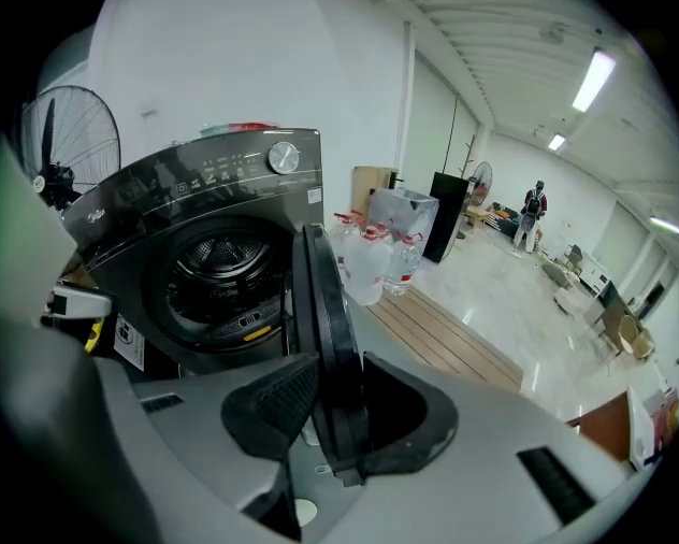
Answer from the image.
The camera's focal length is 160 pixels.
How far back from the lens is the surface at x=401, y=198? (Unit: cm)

117.8 cm

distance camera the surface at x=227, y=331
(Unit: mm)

444 mm

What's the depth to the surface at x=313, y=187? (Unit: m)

0.355 m

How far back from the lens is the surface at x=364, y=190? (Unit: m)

1.355 m

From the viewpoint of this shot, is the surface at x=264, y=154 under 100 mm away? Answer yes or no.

no

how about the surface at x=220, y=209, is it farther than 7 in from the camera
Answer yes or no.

yes

